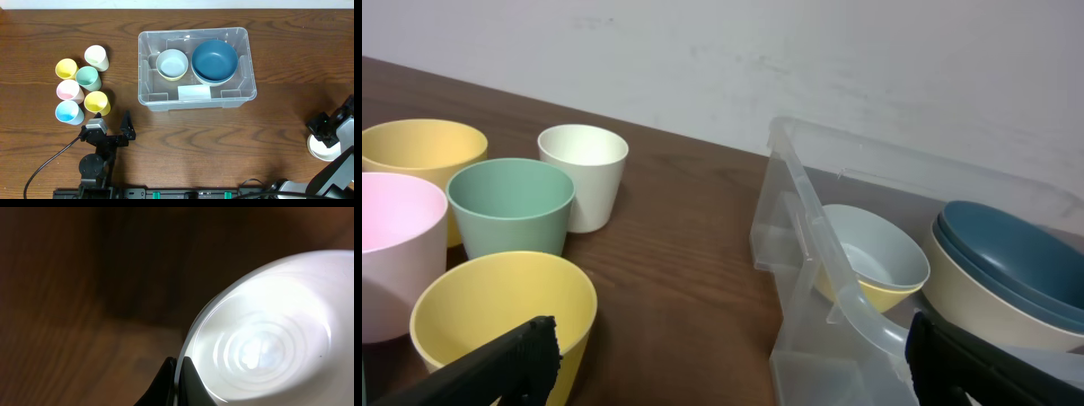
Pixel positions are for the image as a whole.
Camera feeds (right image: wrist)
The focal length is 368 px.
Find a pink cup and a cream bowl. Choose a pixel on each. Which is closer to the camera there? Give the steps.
Pink cup: at (396, 248), depth ≈ 18.6 cm
Cream bowl: at (977, 298), depth ≈ 31.5 cm
Compare the depths: 18.6 < 31.5
Closer to the camera: pink cup
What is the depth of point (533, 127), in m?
0.492
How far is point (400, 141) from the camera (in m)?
0.274
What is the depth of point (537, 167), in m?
0.277
